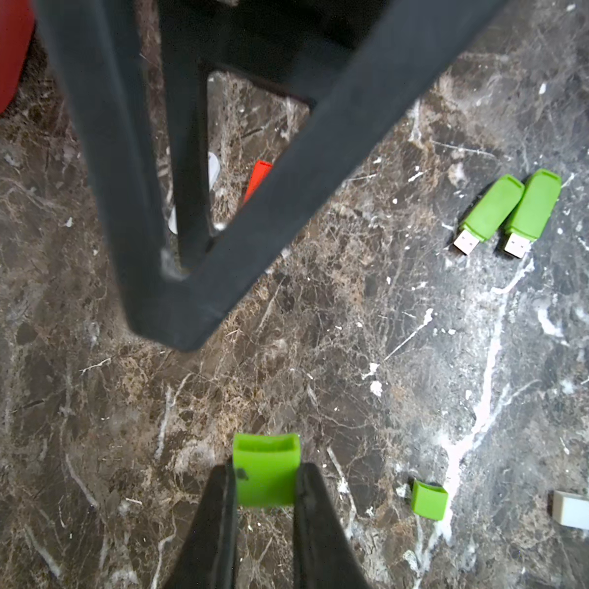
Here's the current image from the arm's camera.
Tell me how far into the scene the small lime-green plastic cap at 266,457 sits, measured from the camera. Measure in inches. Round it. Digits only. 3
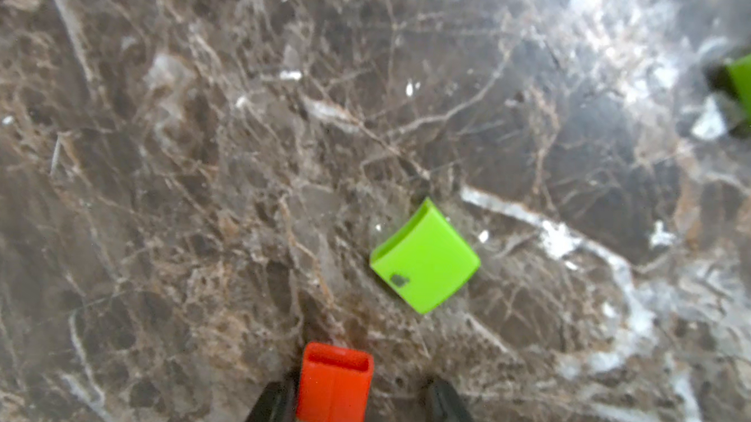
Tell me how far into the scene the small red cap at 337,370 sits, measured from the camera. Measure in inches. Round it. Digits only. 4
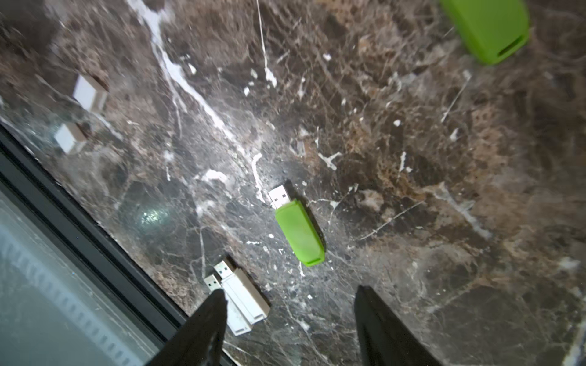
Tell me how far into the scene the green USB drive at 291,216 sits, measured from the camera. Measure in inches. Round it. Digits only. 5
